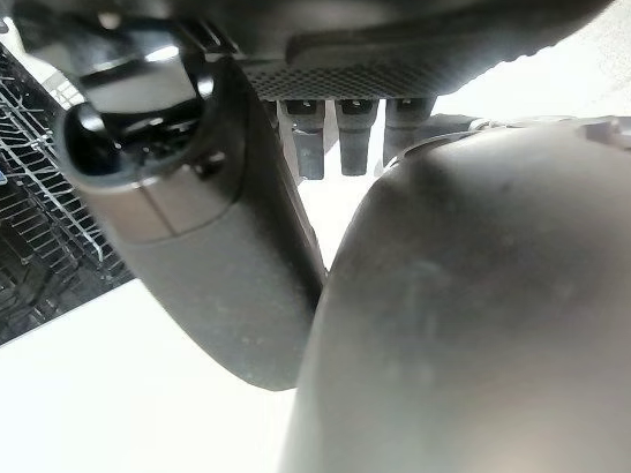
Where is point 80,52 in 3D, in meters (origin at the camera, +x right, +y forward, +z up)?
(-0.030, 0.046, 0.023)

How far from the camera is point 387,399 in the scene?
0.047m

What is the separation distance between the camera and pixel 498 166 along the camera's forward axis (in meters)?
0.068

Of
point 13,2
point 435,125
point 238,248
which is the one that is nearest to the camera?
point 13,2

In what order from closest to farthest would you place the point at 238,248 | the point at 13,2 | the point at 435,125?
the point at 13,2 < the point at 238,248 < the point at 435,125

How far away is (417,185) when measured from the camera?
75 mm

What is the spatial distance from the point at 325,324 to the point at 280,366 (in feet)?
0.106

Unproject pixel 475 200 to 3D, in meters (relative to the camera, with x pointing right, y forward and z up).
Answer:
(0.030, 0.063, 0.007)

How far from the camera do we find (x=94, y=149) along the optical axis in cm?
5.3

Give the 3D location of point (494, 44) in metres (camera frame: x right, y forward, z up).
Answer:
(0.027, 0.053, 0.029)

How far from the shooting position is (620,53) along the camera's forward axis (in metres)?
0.564

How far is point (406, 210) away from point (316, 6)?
0.129ft

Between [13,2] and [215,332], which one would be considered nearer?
[13,2]

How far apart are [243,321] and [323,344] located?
0.070 ft

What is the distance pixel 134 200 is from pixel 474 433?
0.055m

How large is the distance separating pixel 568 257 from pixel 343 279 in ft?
0.119

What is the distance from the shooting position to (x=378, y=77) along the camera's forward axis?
61 millimetres

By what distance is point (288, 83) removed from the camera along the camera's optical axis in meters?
0.063

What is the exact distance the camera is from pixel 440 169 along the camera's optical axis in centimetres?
7.5

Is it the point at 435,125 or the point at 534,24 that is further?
the point at 435,125

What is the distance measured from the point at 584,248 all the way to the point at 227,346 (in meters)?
0.070

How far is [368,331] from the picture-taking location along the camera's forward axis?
0.055m
